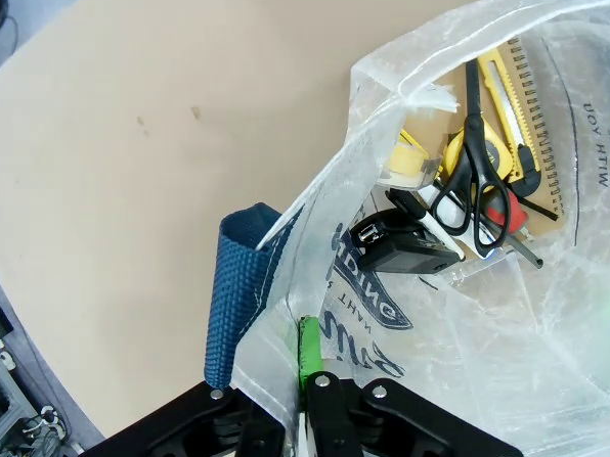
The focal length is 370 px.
Q1. Tell me how far into the scene the point at x=35, y=273 sits, measured from the camera. Use cm. Round it. Format: JSON
A1. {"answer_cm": 38}

Q2. Compare the point at x=103, y=292 with the point at x=24, y=450: which one is closer to the camera? Format: JSON
A2. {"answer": "point at x=103, y=292"}

Q3. For this image, determine the depth of the point at x=242, y=160. Use cm. Round it. Format: JSON
A3. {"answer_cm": 34}

Q4. As seen in the photo, which lies farther from the camera: the point at x=537, y=224 or the point at x=128, y=273? Format: JSON
A4. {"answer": "point at x=128, y=273"}

Q5. Give me the depth of the point at x=43, y=179. Use cm. Round it. Format: JSON
A5. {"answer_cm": 35}

Q6. need distance the point at x=128, y=273 to the point at x=242, y=160
Use cm. Round it. Format: JSON
A6. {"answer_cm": 18}

